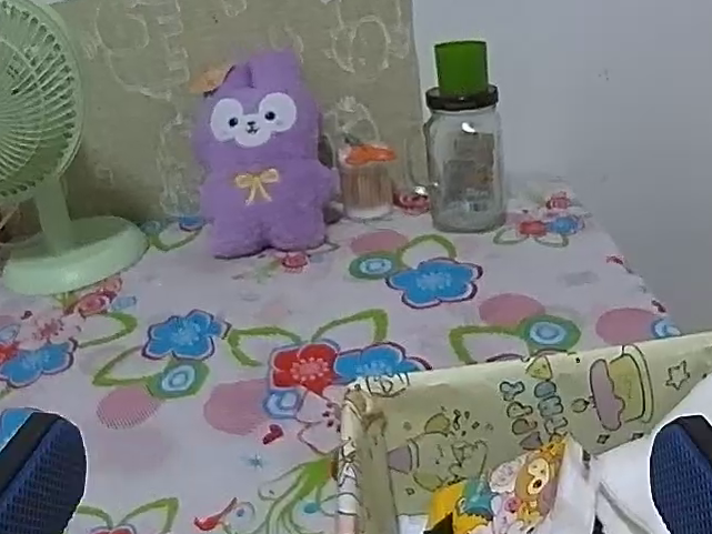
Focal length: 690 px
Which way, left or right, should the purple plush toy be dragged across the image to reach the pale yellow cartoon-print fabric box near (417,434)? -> right
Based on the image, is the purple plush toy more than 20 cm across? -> No
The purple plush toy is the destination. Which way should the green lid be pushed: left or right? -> left
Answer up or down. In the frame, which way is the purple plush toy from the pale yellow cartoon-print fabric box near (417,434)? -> up
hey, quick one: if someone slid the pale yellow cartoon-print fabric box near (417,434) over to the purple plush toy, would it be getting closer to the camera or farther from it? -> farther
